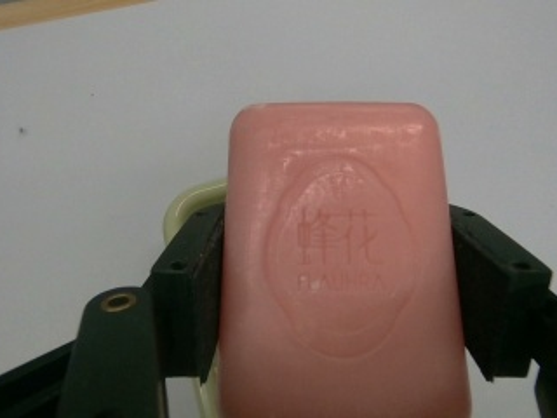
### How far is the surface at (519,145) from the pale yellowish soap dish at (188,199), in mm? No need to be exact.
198 mm.

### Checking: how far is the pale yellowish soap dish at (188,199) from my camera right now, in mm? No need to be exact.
172 mm.

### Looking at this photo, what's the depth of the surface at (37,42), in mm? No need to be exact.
277 mm.

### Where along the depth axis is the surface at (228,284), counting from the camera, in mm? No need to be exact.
81 mm.

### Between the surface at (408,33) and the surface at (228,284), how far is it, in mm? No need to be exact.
266 mm.

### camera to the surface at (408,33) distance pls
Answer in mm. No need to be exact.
276 mm.

